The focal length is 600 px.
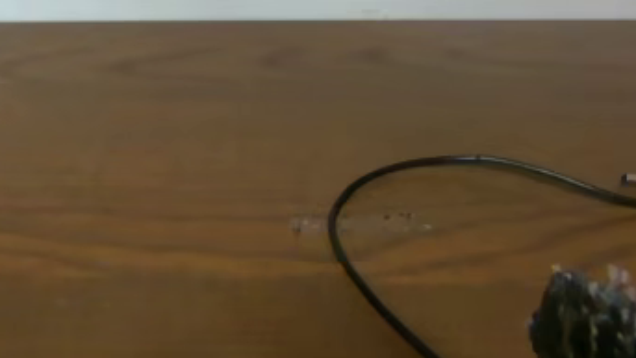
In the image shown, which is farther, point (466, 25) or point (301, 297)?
point (466, 25)

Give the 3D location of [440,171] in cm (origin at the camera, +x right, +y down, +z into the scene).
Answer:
(7.9, -0.6, 41.6)

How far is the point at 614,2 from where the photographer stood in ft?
2.071

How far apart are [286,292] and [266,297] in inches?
0.45

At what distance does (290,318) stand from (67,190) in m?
0.169

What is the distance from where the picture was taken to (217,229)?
35.4 cm

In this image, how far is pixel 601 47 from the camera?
0.586m

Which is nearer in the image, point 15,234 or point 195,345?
point 195,345

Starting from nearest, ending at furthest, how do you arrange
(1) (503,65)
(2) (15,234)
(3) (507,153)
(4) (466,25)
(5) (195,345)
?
(5) (195,345) < (2) (15,234) < (3) (507,153) < (1) (503,65) < (4) (466,25)

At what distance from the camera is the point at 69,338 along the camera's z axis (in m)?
0.285

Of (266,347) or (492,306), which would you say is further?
(492,306)

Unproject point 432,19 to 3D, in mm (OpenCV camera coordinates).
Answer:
(114, -161, 618)

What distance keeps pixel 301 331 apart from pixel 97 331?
0.100 metres

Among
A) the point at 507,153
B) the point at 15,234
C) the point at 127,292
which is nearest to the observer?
the point at 127,292

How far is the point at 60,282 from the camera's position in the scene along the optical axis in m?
0.311

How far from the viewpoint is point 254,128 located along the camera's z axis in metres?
0.442

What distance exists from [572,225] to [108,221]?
27.3cm

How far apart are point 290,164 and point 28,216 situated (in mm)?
171

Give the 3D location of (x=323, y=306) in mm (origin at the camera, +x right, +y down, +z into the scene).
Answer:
(1, 64, 317)

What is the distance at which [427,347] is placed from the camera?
0.299m

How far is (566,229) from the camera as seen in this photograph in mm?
379

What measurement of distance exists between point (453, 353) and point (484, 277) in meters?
0.056

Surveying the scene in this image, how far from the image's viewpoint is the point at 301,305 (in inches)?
12.45
